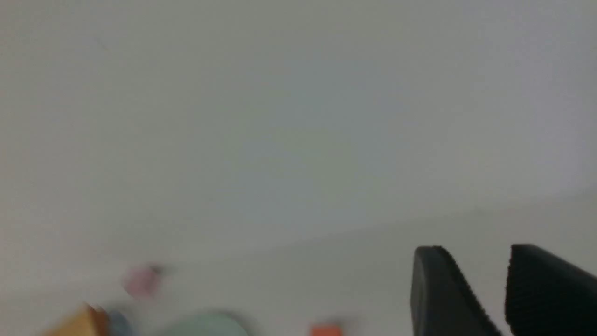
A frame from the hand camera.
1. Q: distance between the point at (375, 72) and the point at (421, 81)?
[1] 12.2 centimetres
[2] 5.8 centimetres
[2] 5.8 centimetres
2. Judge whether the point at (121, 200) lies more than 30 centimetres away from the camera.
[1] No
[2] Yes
[2] Yes
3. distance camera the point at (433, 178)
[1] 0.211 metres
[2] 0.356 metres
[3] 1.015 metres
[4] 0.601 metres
[4] 0.601 metres
